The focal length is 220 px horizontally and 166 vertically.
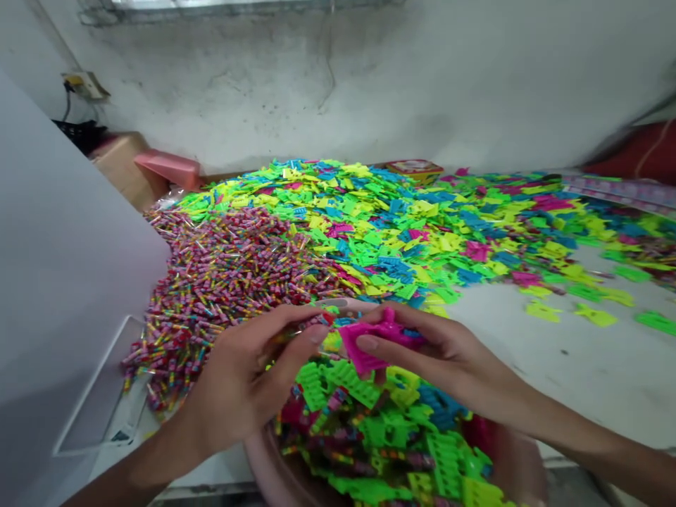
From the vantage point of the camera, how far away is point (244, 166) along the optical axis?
0.95 m

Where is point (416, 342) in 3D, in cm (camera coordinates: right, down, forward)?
(5.9, 9.3, 19.7)

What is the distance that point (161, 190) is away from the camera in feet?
2.62

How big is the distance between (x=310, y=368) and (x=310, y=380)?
16 mm

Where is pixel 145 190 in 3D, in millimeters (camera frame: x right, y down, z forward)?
(-689, -307, 657)

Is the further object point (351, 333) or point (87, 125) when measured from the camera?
point (87, 125)

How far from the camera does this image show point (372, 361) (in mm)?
195

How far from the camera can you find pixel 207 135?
818 mm

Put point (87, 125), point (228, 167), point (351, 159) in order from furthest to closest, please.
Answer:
point (351, 159) → point (228, 167) → point (87, 125)

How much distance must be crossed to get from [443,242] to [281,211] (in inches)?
18.96

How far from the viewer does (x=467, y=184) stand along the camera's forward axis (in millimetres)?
1209

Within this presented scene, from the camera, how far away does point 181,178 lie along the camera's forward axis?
29.38 inches

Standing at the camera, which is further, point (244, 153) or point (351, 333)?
point (244, 153)

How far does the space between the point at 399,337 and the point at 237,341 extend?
124 millimetres

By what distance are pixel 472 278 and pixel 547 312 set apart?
0.16 m

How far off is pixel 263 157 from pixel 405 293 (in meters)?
0.93

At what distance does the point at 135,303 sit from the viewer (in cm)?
39.0

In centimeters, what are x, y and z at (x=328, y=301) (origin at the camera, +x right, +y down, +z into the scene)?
(-2.2, 12.0, 42.6)

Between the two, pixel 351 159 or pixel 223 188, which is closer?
pixel 223 188

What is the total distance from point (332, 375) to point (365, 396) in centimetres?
4.0

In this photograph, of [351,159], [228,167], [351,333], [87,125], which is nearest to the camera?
[351,333]

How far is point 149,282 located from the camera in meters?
0.45

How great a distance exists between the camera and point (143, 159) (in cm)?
67.8
